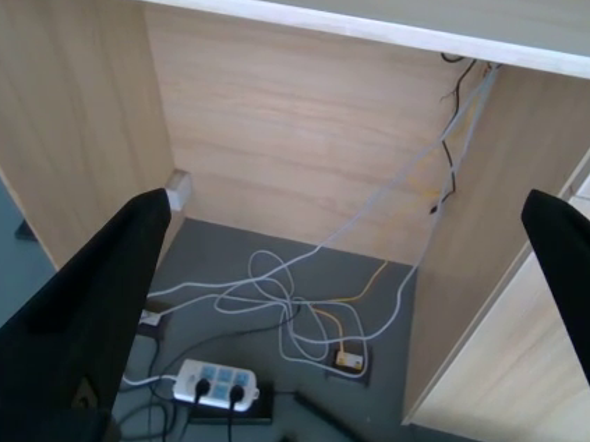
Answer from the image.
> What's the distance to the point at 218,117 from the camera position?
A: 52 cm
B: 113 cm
B
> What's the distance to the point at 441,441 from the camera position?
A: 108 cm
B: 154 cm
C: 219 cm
A
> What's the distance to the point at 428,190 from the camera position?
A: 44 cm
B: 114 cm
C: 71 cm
B
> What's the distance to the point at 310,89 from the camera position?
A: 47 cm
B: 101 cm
B
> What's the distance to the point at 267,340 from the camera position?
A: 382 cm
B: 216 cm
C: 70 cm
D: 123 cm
D
